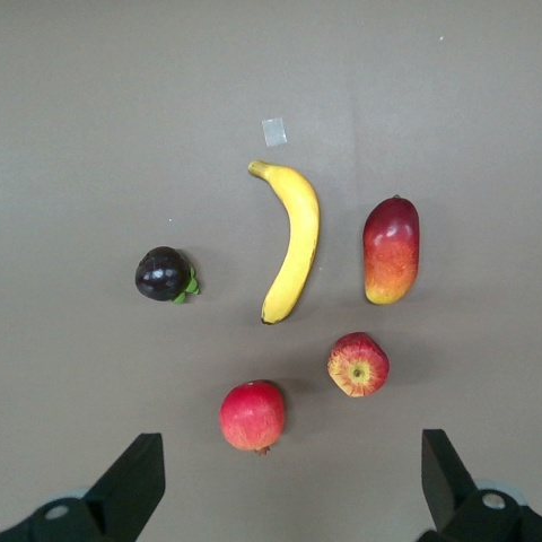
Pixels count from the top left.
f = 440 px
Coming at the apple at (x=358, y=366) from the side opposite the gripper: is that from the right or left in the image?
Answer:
right
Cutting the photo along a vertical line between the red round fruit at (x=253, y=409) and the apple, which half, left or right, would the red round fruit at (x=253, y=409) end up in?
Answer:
left
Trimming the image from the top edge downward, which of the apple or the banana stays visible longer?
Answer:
the apple
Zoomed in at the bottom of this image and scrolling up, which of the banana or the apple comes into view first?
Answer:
the apple
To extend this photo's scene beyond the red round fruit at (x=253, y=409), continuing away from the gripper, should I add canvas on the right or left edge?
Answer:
left
